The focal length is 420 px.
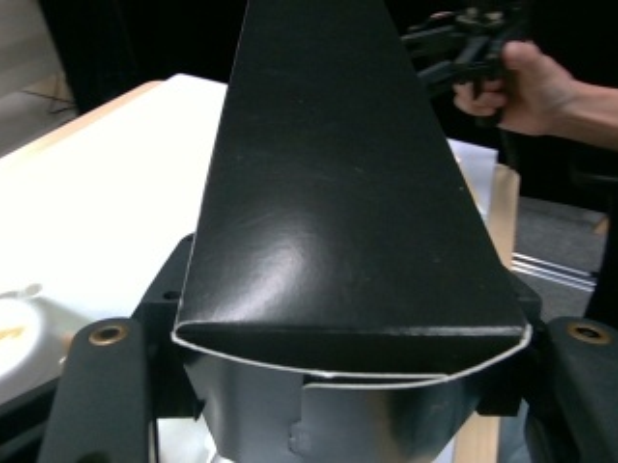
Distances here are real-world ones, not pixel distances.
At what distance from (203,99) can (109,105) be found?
13.8 cm

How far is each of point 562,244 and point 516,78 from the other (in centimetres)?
138.0

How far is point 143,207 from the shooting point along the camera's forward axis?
421mm

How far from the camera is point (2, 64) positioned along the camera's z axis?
1.482m

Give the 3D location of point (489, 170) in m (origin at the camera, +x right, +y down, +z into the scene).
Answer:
(0.232, -0.079, 0.555)

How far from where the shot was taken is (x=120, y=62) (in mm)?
1428

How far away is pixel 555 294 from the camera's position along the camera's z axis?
1413 millimetres

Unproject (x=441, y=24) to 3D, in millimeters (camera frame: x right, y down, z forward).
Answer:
(131, -206, 423)

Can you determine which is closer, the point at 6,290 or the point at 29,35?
the point at 6,290

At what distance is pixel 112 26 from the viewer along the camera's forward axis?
4.379 feet

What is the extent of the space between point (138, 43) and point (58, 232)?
50.30 inches

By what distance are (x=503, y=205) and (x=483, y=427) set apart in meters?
0.296

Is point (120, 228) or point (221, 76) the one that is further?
point (221, 76)

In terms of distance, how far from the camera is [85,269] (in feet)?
1.157

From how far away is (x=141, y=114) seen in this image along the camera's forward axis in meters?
0.565

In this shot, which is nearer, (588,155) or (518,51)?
(518,51)

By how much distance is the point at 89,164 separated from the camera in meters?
0.468

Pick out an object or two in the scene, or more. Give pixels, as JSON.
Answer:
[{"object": "box", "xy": [337, 193]}]
